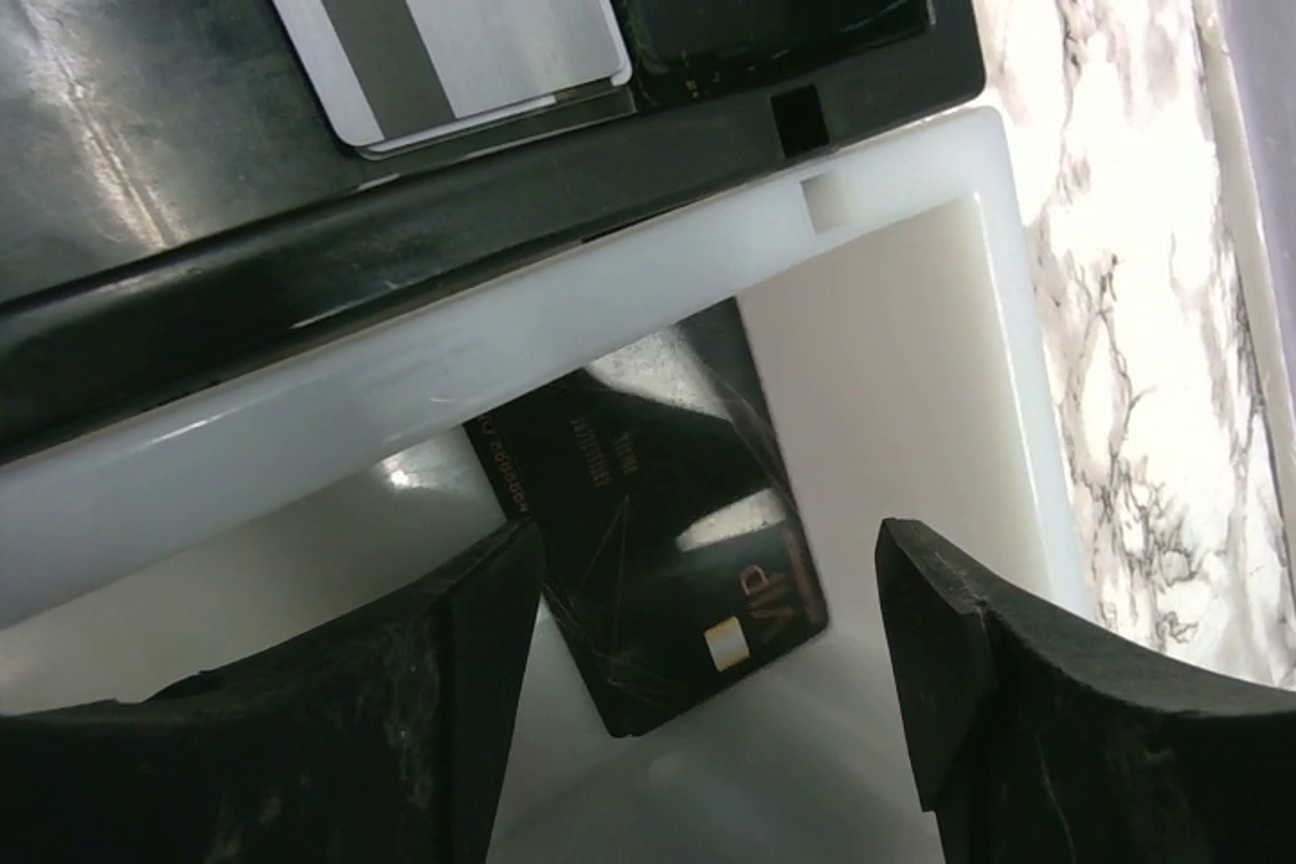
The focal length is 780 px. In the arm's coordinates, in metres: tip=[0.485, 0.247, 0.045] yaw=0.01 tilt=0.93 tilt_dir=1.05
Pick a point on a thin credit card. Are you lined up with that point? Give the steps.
Thin credit card: at (630, 454)
Where the gripper would land if lowered straight down: (656, 514)
Error right in the picture ≈ -0.006 m
Error up in the picture ≈ 0.013 m
Picture right, in the arm's axes = (cos(yaw), sin(yaw)) = (cos(0.01), sin(0.01)) = (1.000, 0.010)
Picture up, in the arm's axes = (-sin(yaw), cos(yaw)) = (-0.010, 1.000)
Move = error right × picture right + error up × picture up = -0.006 × (1.000, 0.010) + 0.013 × (-0.010, 1.000) = (-0.006, 0.013) m
Target = tip + move = (0.485, 0.247) + (-0.006, 0.013) = (0.479, 0.260) m
Distance to move = √((-0.006)² + 0.013²) = 0.014 m
Lined up (within 0.02 m)? 0.014 < 0.02, so yes
